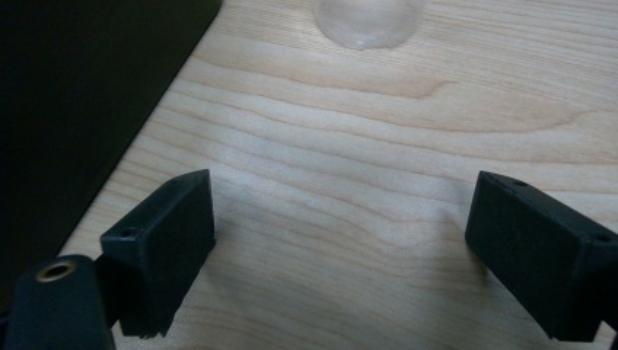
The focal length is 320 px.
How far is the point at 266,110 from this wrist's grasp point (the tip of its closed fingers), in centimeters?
4.3

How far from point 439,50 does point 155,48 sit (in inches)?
4.58

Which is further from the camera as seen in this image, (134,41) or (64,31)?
(134,41)

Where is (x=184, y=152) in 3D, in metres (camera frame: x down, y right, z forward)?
(-0.008, -0.045, 0.116)

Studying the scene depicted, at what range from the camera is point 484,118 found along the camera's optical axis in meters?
0.121

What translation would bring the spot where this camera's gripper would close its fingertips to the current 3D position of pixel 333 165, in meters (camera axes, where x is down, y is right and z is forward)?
(-0.010, 0.000, 0.000)

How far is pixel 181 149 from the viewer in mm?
116

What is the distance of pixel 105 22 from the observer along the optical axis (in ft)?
0.305

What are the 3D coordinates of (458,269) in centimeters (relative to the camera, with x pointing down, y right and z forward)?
(2.9, 4.5, 9.5)

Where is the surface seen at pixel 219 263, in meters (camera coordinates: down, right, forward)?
(0.027, -0.027, 0.097)

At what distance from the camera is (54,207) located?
0.302ft

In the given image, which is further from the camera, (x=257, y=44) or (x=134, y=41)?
(x=257, y=44)

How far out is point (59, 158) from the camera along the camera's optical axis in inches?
3.51

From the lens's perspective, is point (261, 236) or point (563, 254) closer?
point (563, 254)

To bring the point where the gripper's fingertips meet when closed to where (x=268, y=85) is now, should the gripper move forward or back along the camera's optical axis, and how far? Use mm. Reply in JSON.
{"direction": "forward", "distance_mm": 18}

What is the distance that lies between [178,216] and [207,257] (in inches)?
1.17

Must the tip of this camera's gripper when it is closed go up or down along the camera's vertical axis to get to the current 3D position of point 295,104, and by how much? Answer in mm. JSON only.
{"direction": "up", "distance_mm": 34}

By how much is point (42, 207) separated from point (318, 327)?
0.084 metres

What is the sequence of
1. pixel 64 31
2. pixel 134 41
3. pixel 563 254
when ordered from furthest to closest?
pixel 134 41
pixel 64 31
pixel 563 254

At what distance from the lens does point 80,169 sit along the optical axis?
3.84 inches

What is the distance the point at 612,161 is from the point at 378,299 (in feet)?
0.325

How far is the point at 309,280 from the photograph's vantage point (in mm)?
94

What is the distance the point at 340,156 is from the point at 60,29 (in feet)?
0.288

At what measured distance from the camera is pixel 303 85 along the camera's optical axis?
0.427ft

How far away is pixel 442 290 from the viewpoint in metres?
0.092

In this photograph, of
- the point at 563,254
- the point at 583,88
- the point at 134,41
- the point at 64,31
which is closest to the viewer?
the point at 563,254
